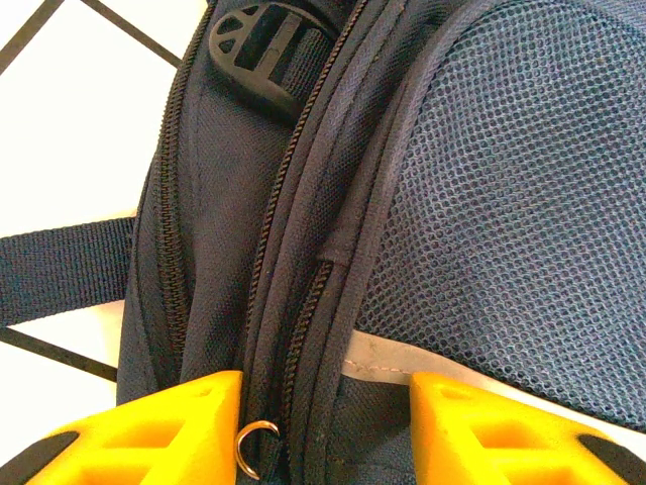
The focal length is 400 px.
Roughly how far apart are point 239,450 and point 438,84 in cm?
9.2

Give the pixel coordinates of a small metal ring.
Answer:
[257, 445]

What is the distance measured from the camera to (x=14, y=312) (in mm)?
111

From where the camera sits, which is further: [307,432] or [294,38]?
[294,38]

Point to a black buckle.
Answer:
(264,45)

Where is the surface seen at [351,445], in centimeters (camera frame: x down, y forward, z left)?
(4.5, 8.9, -0.7)

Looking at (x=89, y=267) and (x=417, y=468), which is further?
(x=89, y=267)

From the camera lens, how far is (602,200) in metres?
0.092

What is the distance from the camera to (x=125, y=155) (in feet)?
0.419

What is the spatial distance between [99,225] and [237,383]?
0.070 metres

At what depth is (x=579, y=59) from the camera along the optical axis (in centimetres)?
9.7

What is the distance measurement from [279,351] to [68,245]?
2.99 inches

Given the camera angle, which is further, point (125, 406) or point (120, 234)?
point (120, 234)

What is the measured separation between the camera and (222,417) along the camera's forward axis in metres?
0.076

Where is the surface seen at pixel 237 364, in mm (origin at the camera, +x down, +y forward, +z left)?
(29, 96, 20)

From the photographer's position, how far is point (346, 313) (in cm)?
8.4

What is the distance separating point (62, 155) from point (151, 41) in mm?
49

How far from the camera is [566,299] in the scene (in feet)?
0.300

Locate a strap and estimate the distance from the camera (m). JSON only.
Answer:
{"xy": [61, 268], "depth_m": 0.116}

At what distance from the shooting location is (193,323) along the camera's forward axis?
0.100 meters
